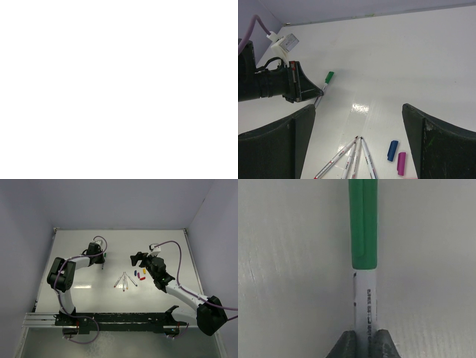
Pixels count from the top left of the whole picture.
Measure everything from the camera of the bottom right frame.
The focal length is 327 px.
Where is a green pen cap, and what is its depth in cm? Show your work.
Location: (364, 217)
Endpoints: (350, 219), (376, 219)
Size in pixels = 376 - 350 = 26 px
Actual size: about 1.0 cm
Depth = focal length * actual size / size in pixels = 327 * 1.0 / 26 = 12.6 cm
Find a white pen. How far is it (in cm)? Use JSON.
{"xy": [364, 297], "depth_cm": 13.7}
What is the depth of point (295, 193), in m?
0.137
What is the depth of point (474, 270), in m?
0.167
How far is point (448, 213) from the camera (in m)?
0.159
